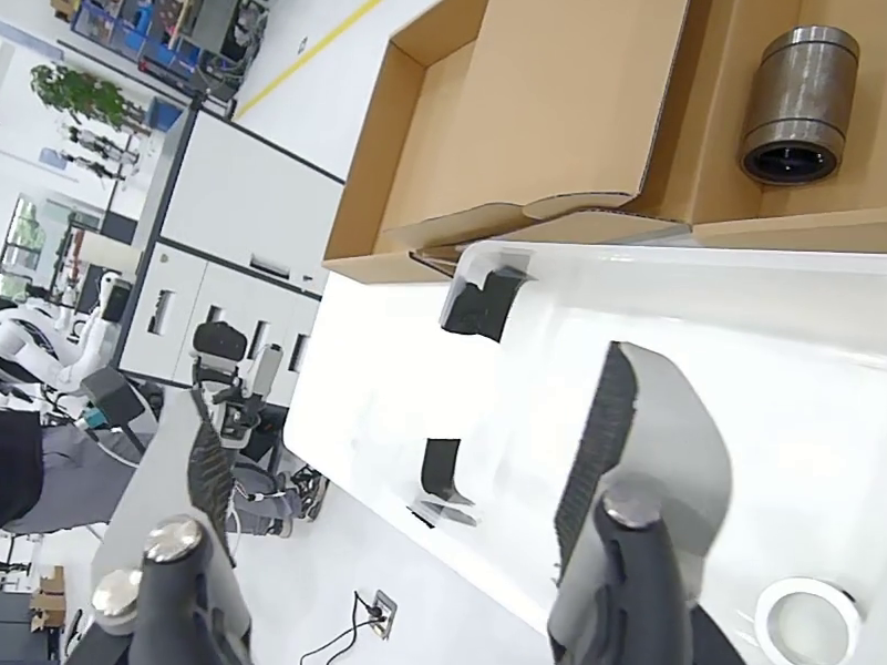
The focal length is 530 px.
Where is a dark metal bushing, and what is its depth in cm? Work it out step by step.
Position in the image: (802, 106)
Endpoints: (783, 186), (816, 25)
Size in the image = √((816 - 783)² + (186 - 25)²) = 164 px
Physical size ≈ 8.8 cm
Depth = focal length × physical size / size in the image = 530 × 8.8 / 164 = 28.4 cm
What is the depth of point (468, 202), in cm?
45.9
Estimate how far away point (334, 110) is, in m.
3.00
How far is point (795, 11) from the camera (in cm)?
33.0
